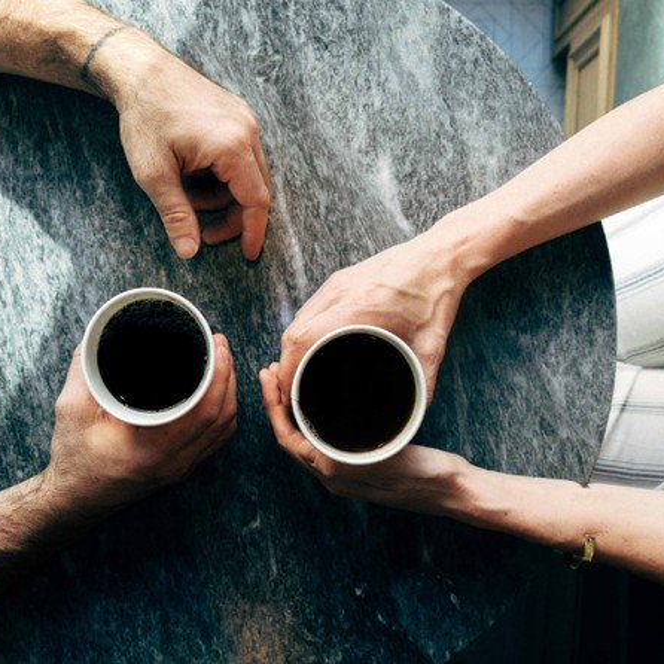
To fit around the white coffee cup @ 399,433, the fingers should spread 9 cm.
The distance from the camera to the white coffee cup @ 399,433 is 55 cm.
